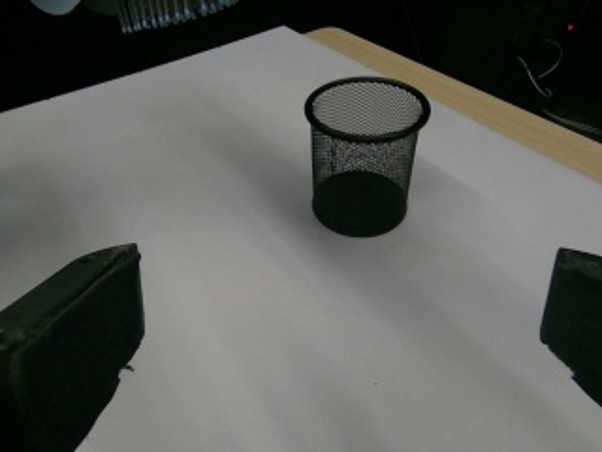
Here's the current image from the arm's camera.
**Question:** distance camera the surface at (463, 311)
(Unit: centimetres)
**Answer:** The depth is 28 centimetres.

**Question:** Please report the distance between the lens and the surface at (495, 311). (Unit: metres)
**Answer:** Approximately 0.28 metres.

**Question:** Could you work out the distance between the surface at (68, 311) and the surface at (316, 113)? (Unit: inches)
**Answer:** Estimated: 11 inches.

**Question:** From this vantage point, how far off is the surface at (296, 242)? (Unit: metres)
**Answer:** Approximately 0.34 metres.

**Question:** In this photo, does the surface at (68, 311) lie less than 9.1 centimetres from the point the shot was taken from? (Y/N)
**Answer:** Y.

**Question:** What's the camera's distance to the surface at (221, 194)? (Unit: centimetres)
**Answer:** 38 centimetres, roughly.

